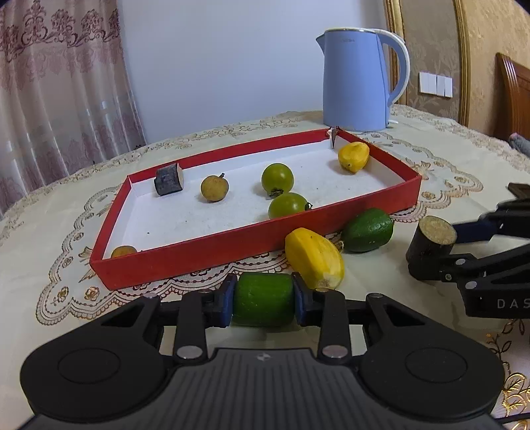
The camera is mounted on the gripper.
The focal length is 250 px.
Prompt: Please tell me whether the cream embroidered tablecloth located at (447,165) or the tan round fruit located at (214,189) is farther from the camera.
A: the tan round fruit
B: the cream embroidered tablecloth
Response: B: the cream embroidered tablecloth

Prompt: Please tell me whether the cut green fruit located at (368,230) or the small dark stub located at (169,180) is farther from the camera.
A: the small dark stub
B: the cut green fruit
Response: A: the small dark stub

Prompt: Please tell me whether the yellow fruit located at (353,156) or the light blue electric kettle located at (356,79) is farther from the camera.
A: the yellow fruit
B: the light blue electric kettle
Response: B: the light blue electric kettle

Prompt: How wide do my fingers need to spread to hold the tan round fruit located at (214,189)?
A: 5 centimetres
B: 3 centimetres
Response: B: 3 centimetres

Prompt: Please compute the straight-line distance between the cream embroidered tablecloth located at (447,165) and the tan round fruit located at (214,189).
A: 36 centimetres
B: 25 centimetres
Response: A: 36 centimetres

